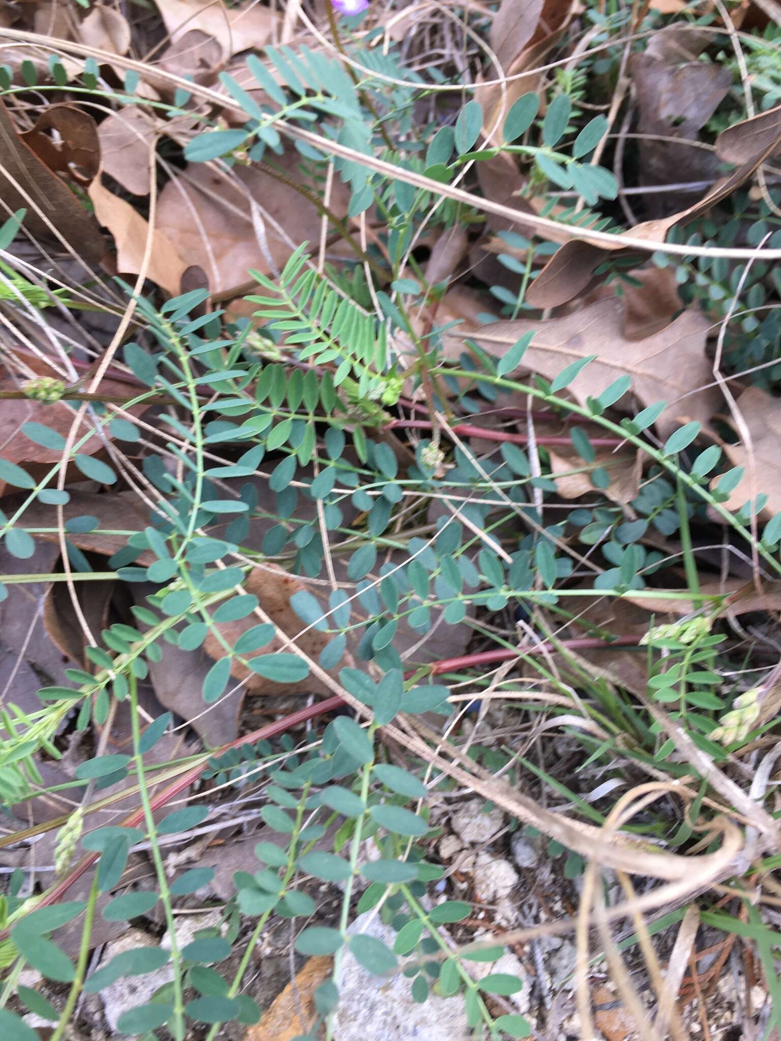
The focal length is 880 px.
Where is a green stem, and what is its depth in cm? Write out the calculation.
Location: (686, 541)
Opposite edges: (678, 476), (693, 592)
Size in the image = √((693 − 678)² + (592 − 476)²) = 117 px
Real size ≈ 4.3 cm
Depth = focal length × real size ÷ size in the image = 880 × 4.3 ÷ 117 = 32.3 cm
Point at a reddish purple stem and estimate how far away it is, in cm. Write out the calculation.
Location: (500, 434)
Opposite edges: (389, 424), (623, 442)
Size in the image = √((623 − 389)² + (442 − 424)²) = 235 px
Real size ≈ 9.2 cm
Depth = focal length × real size ÷ size in the image = 880 × 9.2 ÷ 235 = 34.5 cm
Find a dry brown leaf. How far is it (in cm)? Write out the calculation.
Location: (619, 358)
Opposite edges: (454, 337), (717, 389)
Size in the image = √((717 − 454)² + (389 − 337)²) = 268 px
Real size ≈ 10.7 cm
Depth = focal length × real size ÷ size in the image = 880 × 10.7 ÷ 268 = 35.1 cm
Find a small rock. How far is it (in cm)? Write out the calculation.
Location: (149, 980)
Opposite edges: (103, 1009), (217, 910)
Size in the image = √((217 − 103)² + (1009 − 910)²) = 151 px
Real size ≈ 5.0 cm
Depth = focal length × real size ÷ size in the image = 880 × 5.0 ÷ 151 = 29.1 cm
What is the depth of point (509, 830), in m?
0.319
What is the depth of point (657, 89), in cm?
37.7
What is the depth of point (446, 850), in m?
0.318
